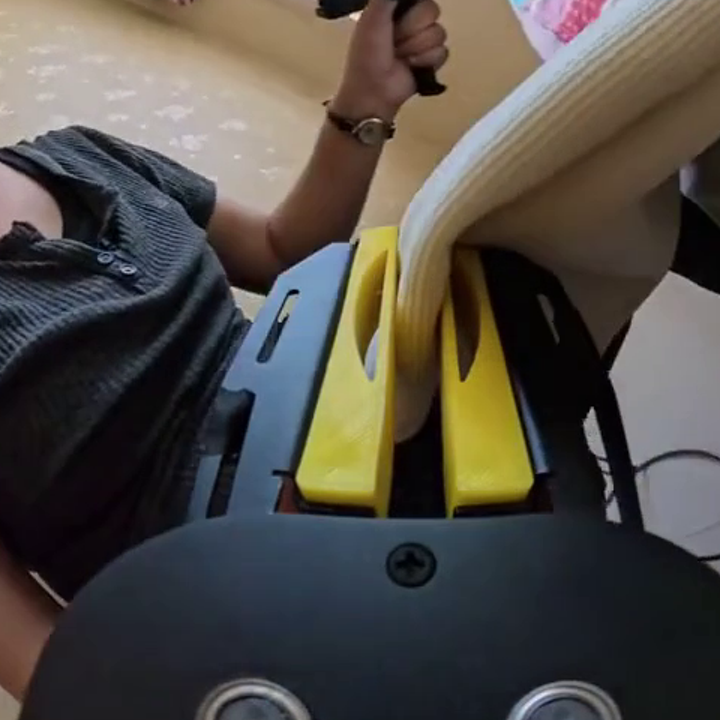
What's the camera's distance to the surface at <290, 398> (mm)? 79 millimeters, roughly.
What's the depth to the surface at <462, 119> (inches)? Approximately 54.1 inches.
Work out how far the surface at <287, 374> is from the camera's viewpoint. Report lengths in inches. Roughly 3.2 inches.
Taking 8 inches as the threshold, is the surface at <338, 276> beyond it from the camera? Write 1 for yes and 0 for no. 0
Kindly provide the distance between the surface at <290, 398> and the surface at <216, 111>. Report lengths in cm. I get 125.7 centimeters.
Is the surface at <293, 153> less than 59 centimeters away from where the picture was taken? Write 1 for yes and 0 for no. 0
